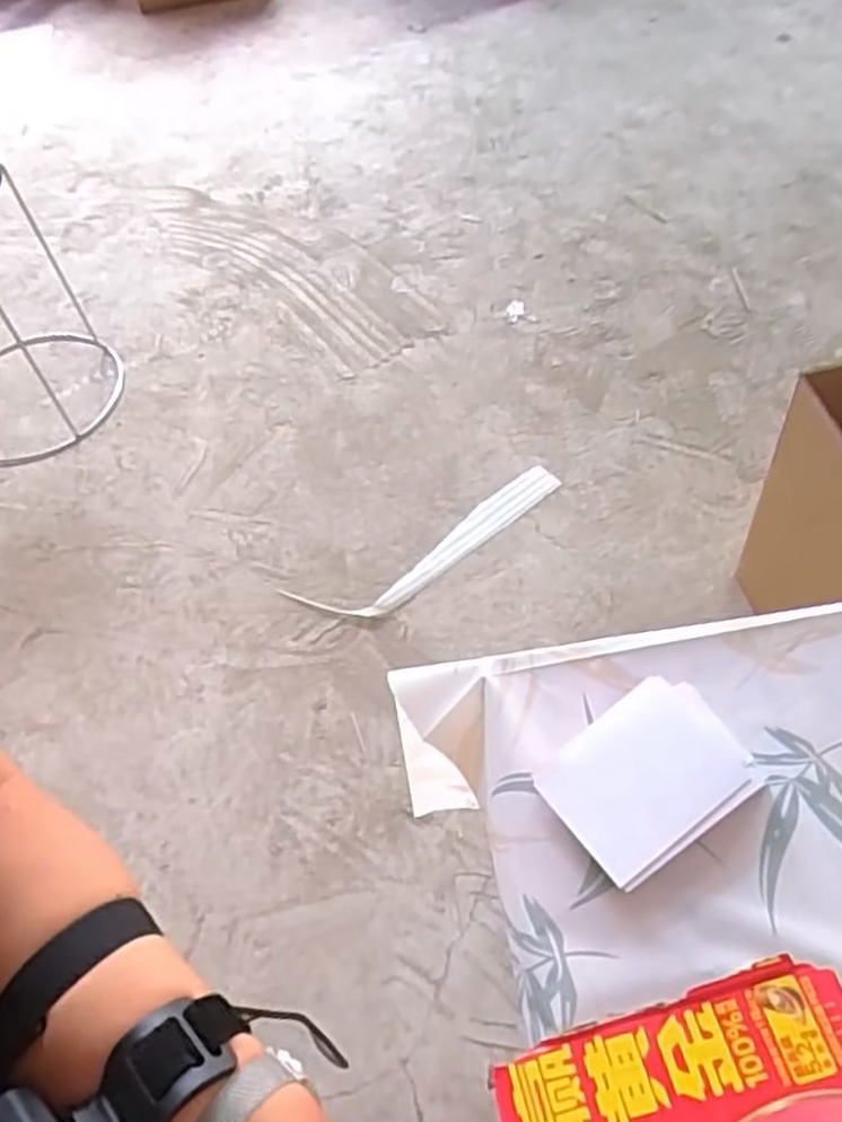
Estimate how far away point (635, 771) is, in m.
0.516
